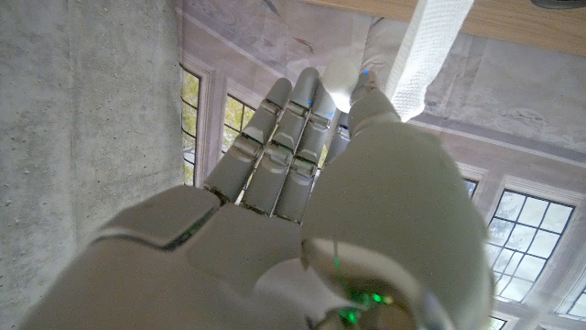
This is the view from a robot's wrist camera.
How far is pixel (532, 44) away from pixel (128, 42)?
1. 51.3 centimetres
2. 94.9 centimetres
2
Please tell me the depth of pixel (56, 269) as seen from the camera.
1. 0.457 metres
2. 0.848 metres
1
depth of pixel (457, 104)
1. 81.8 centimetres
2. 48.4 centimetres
2
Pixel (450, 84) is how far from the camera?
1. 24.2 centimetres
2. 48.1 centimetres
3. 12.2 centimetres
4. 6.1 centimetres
2
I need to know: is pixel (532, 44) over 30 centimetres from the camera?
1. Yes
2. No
1
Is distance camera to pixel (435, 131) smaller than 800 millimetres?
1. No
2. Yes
2
